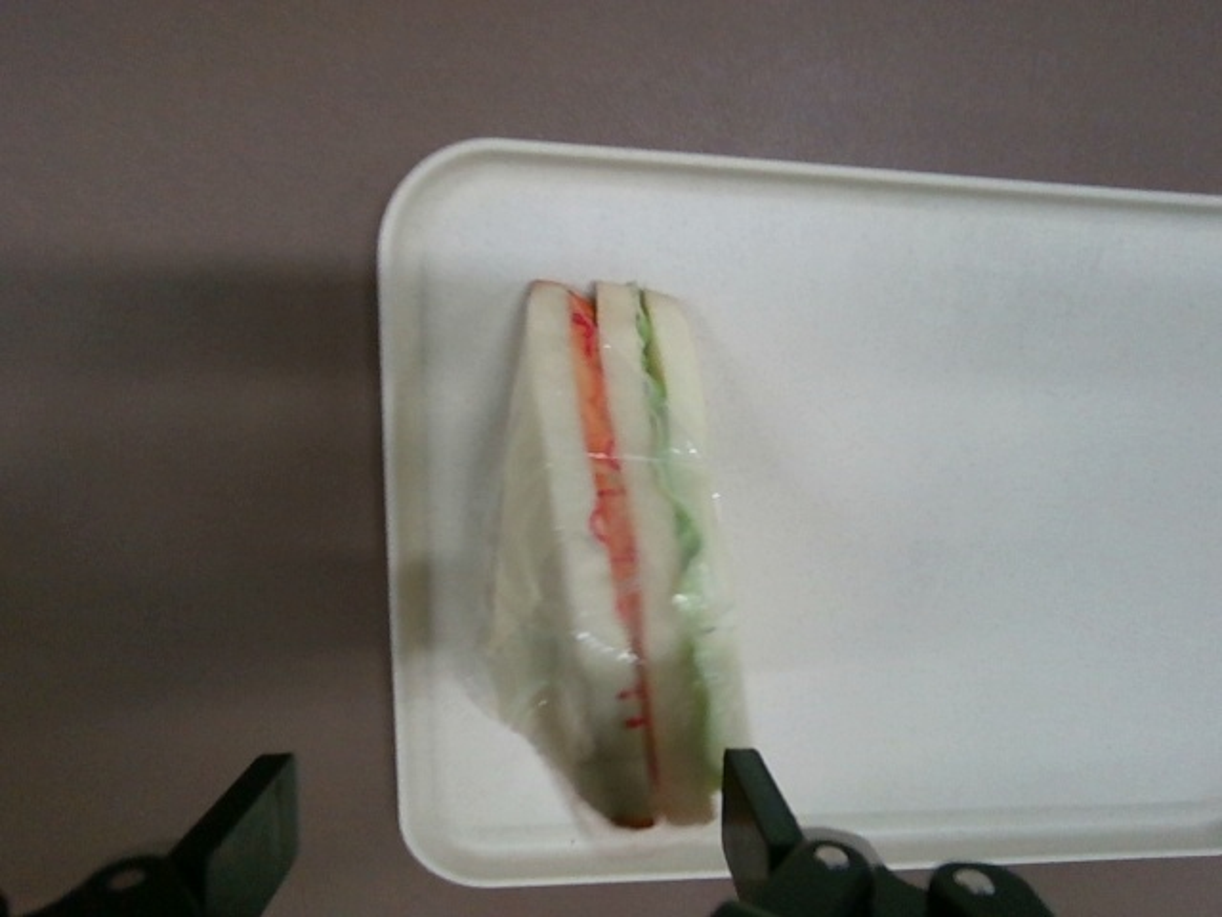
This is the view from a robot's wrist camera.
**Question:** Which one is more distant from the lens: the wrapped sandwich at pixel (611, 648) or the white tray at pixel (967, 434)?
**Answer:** The white tray.

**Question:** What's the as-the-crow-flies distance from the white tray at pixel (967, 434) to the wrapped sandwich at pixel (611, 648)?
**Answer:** 16.5cm.

